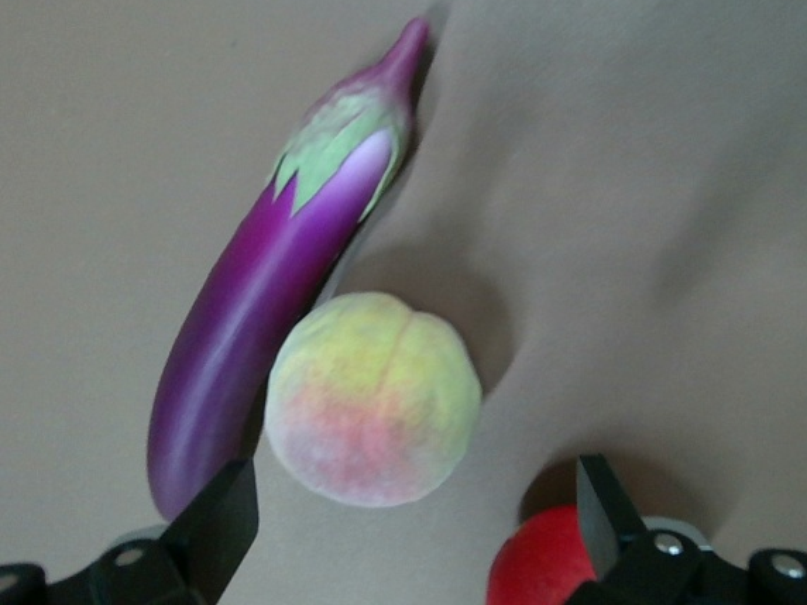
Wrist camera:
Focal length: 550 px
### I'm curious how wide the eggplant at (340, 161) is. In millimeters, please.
About 36 mm.

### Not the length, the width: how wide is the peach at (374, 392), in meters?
Roughly 0.074 m.

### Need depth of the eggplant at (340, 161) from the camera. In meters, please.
Somewhere near 0.183 m.

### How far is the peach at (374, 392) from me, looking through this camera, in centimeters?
Close to 17.7 cm.

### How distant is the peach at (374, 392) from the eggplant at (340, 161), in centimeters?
Just about 7.7 cm.

